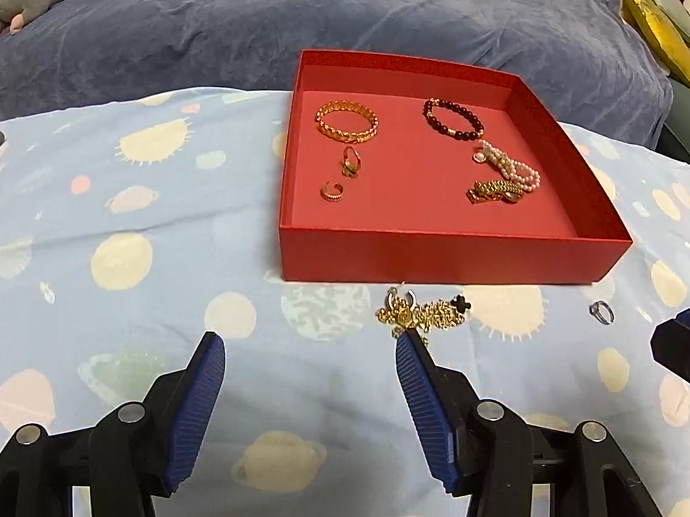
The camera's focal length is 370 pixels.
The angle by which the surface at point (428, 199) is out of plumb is 88 deg.
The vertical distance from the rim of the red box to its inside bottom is 5 cm.
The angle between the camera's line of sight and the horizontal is 53 deg.
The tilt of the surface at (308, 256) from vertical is 2 deg.
